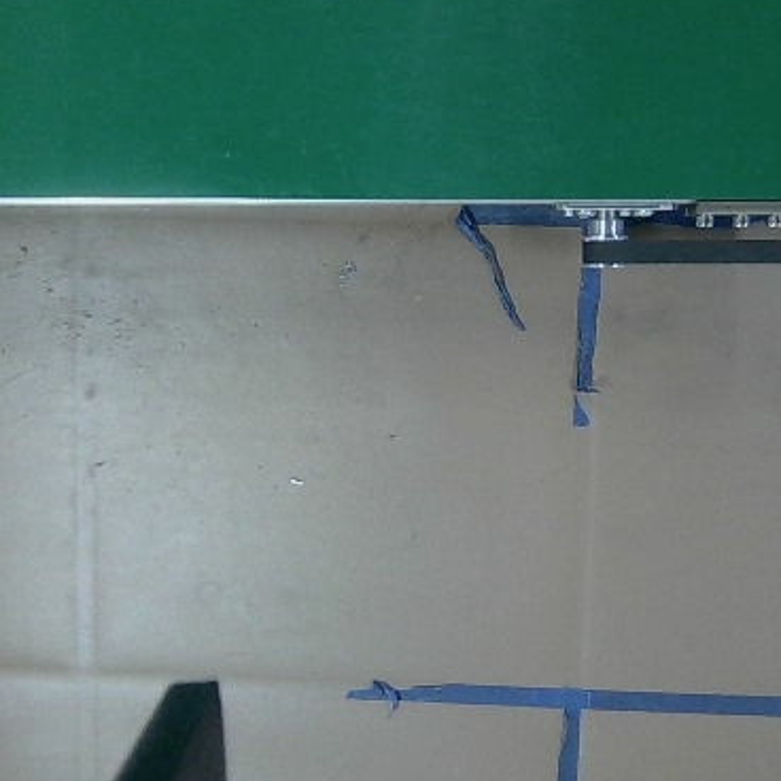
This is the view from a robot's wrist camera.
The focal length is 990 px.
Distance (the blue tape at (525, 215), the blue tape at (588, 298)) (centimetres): 5.0
